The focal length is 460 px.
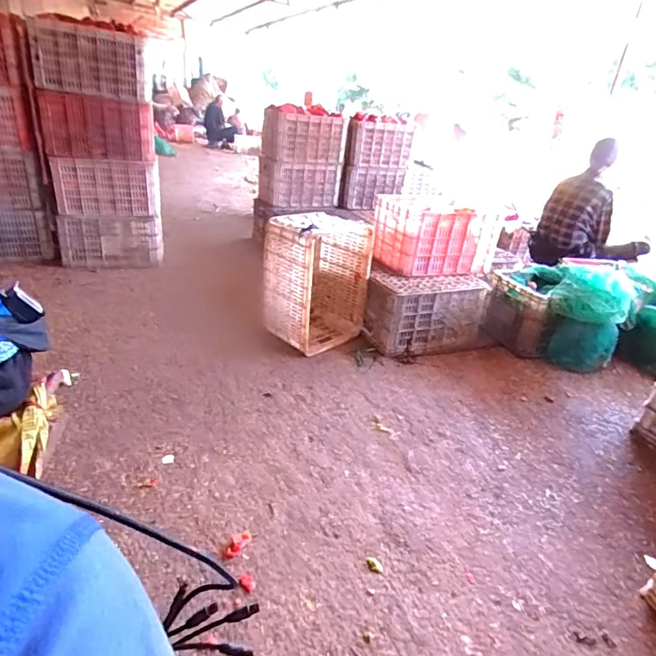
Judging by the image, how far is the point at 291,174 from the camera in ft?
8.679

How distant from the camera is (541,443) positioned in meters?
1.481

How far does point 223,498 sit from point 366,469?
1.289ft

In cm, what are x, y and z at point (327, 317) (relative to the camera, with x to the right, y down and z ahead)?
(-0.4, -4.9, 205.0)

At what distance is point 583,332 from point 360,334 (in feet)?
3.006

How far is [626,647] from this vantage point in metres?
0.923

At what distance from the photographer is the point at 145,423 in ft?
4.547

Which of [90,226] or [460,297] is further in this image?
[90,226]

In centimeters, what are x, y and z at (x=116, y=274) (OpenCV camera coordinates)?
(-102.3, -26.0, 221.2)

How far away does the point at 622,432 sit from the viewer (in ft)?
5.169

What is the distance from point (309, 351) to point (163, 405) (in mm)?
595

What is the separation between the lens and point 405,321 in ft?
5.983

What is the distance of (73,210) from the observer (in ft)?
7.337

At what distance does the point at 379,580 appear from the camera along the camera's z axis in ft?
3.261

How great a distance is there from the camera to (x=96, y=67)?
6.266ft

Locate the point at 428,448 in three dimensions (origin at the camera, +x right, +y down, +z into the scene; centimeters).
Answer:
(30.3, 36.5, 138.7)

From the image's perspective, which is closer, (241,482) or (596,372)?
(241,482)

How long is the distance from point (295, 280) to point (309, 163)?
4.099ft

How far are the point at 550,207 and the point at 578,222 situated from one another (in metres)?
0.165

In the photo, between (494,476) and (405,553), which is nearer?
(405,553)

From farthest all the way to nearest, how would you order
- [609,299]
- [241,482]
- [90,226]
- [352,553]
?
[90,226] → [609,299] → [241,482] → [352,553]

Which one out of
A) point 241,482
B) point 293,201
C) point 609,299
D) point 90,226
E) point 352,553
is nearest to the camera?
point 352,553

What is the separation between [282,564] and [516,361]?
1342mm
